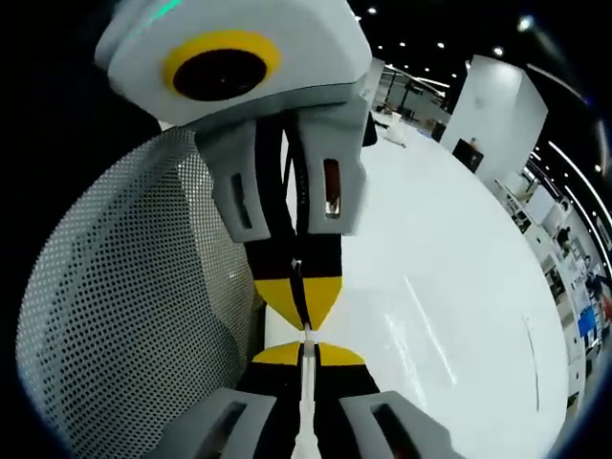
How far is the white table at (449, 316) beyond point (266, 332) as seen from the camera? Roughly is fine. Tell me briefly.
2 in behind.
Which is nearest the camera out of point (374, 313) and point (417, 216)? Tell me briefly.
I'd say point (374, 313).
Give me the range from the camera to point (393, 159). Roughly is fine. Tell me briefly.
Roughly 22 in.
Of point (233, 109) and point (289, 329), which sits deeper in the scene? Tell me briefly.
Point (289, 329), it's more distant.
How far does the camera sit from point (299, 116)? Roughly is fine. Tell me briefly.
The depth is 3 in.
